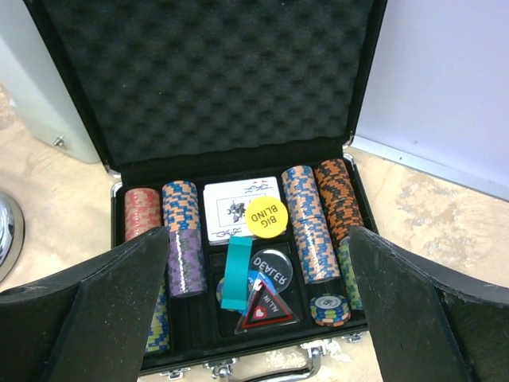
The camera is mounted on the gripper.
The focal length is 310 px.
lateral correction for the poker chip case at pixel (203, 91) - left
the poker chip case at pixel (203, 91) approach-axis distance ahead of gripper - 20.9 cm
